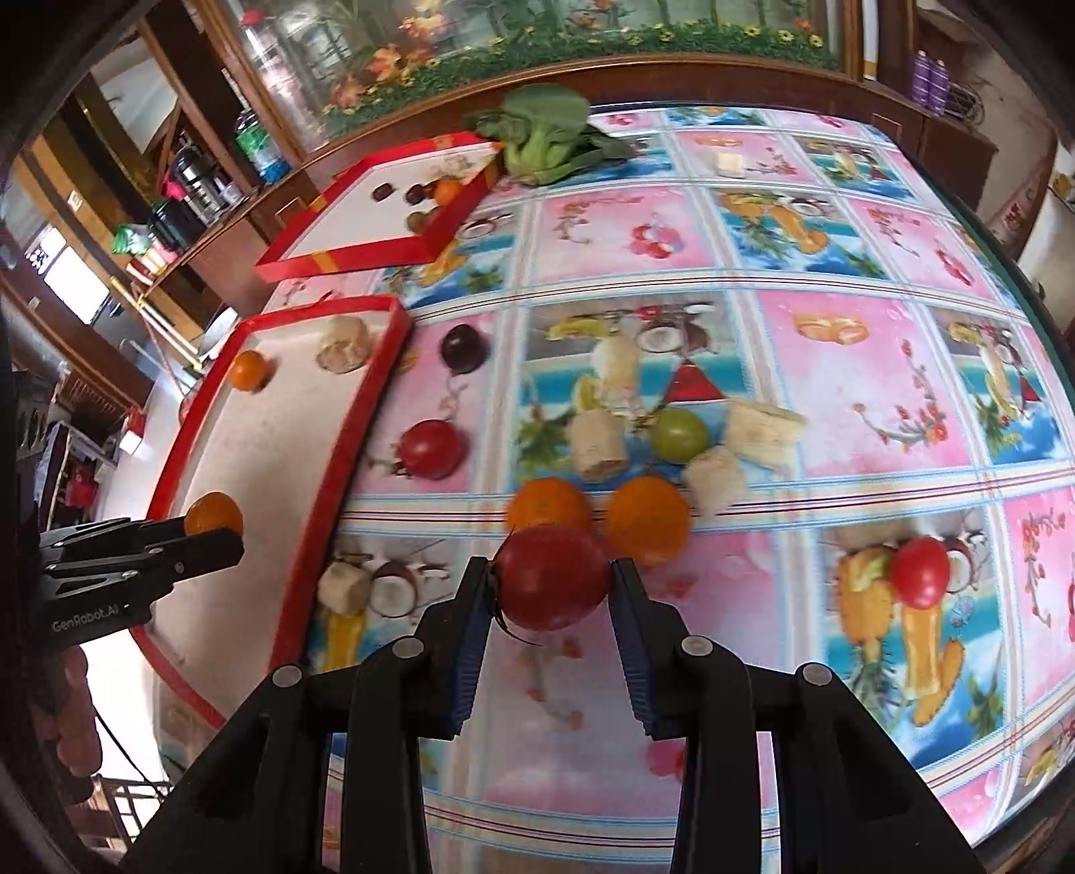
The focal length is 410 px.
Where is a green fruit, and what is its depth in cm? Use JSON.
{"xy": [680, 434], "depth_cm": 17.2}
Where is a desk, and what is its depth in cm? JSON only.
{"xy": [840, 350], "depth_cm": 19.1}
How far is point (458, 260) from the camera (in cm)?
30.0
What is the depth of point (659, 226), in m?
0.27
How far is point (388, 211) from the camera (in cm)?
37.3
